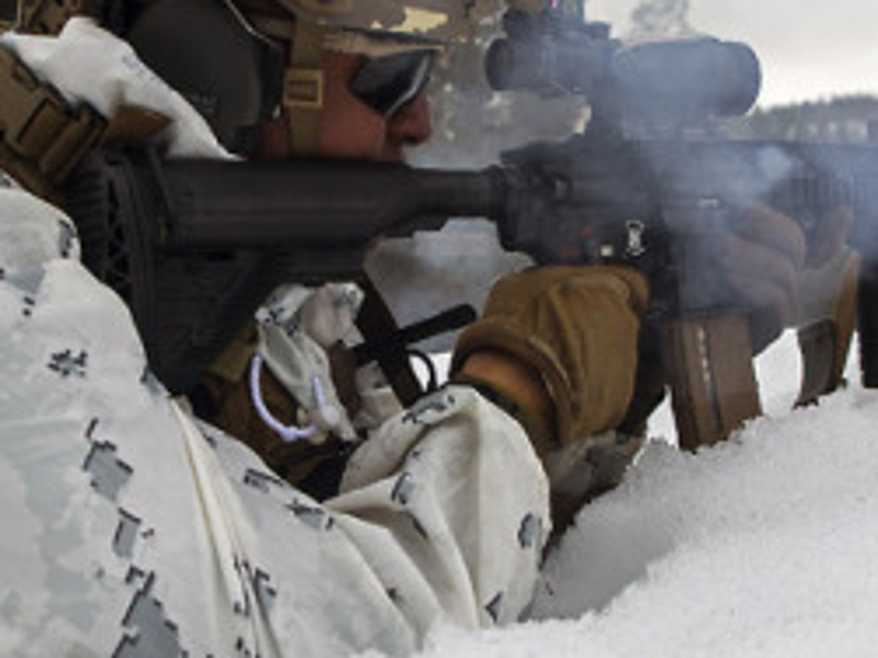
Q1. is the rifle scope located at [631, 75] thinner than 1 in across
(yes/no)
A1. no

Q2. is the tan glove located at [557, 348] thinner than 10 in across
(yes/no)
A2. yes

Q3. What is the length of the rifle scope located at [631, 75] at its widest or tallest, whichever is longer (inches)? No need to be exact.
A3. 8 in

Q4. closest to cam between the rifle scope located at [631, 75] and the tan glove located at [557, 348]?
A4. the tan glove

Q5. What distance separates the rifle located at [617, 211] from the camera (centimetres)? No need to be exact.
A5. 99 cm

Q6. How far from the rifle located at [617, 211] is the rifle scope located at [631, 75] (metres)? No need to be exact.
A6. 0.10 m

